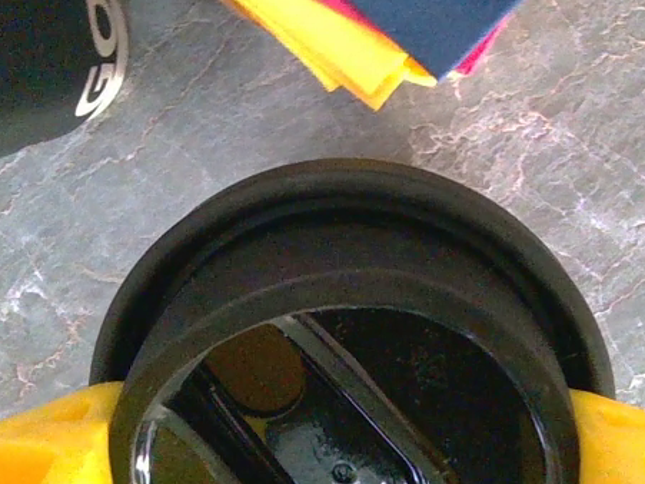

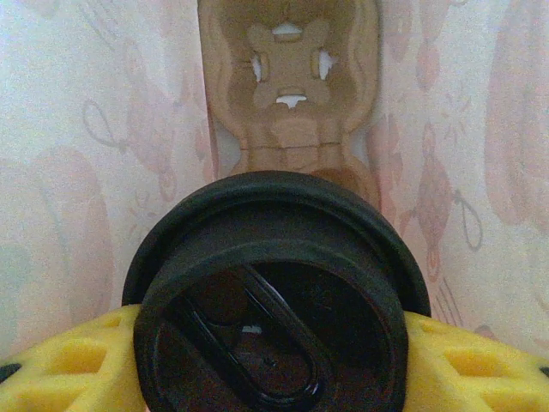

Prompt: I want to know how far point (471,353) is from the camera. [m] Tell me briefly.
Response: Estimated at 0.066 meters.

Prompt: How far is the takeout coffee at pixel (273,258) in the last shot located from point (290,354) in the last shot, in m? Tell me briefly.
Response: Just about 0.029 meters.

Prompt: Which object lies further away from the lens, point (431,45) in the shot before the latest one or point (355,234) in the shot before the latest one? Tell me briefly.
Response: The farther one is point (431,45) in the shot before the latest one.

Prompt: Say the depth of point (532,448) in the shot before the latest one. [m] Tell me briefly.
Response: About 0.077 meters.

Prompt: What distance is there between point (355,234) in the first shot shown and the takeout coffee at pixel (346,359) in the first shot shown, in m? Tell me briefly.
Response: I get 0.017 meters.

